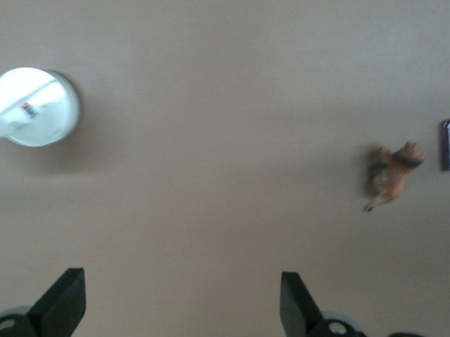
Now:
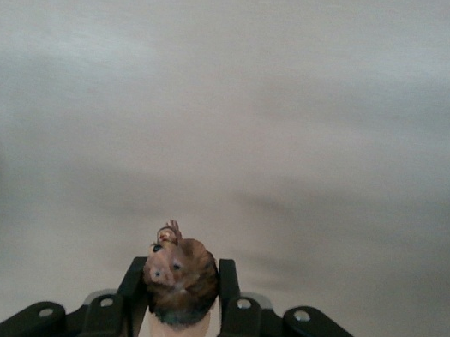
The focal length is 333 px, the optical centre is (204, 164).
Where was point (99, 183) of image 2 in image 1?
[168, 98]
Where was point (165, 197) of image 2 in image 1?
[206, 98]
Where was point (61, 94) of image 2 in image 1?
[143, 50]
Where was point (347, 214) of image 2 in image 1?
[301, 90]
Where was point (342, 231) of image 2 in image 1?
[300, 100]
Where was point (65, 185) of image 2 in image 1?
[148, 102]
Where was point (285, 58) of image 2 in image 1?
[257, 14]
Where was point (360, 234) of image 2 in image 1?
[309, 100]
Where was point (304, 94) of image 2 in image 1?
[269, 31]
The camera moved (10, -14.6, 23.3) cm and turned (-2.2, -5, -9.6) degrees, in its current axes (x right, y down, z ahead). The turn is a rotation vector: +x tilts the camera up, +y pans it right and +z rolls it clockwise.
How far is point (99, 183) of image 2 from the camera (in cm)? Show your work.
In image 1: (168, 98)
Lens distortion: small
With the camera's turn undone = (168, 98) rotated by (2.2, 5, 9.6) degrees = (209, 82)
Shift in x = 209 - 99 = 110 px
Pixels from centre = 209 - 204 = 5 px
Depth = (focal length · move right - pixels from centre · move ahead) / shift = (333 · 10 - 5 · 23.3) / 110 = (3330 - 116.5) / 110 = 3213.5 / 110 = 29.2 cm
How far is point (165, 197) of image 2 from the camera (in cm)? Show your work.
In image 1: (206, 98)
Lens distortion: small
With the camera's turn undone = (206, 98) rotated by (2.2, 5, 9.6) degrees = (247, 88)
Shift in y = 88 - 197 = -109 px
Pixels from centre = 88 - 164 = -76 px
Depth = (focal length · move down - pixels from centre · move ahead) / shift = (333 · (-14.6) - (-76) · 23.3) / (-109) = (-4861.8 - (-1770.8)) / (-109) = -3091 / (-109) = 28.4 cm
